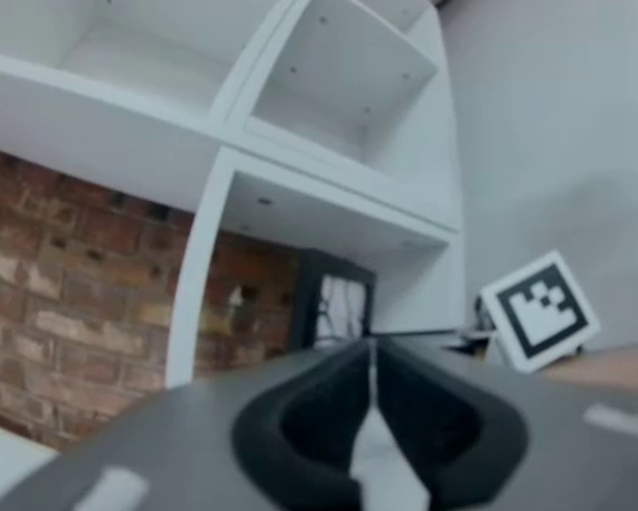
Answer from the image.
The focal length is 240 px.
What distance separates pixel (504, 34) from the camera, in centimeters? The camera is 49.3 cm from pixel (504, 34).
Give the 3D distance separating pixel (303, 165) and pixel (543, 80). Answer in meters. Straight line: 0.797 m.
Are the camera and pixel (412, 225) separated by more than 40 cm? No.
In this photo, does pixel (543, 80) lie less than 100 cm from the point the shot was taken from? Yes.
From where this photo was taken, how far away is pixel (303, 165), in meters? 0.194 m, roughly.
